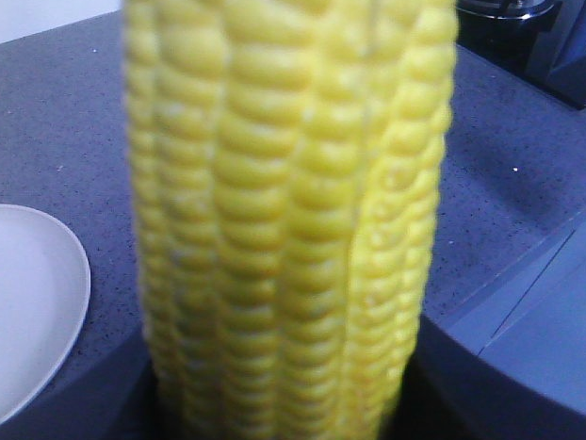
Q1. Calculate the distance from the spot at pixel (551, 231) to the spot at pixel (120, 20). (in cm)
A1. About 58cm apart.

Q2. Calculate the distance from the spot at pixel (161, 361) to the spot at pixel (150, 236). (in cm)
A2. About 2cm apart.

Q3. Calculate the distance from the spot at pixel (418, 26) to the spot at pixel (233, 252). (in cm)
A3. About 4cm apart.

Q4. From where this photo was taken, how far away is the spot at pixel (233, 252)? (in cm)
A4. It's roughly 7cm from the lens.

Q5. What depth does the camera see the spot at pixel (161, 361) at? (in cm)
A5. About 8cm from the camera.

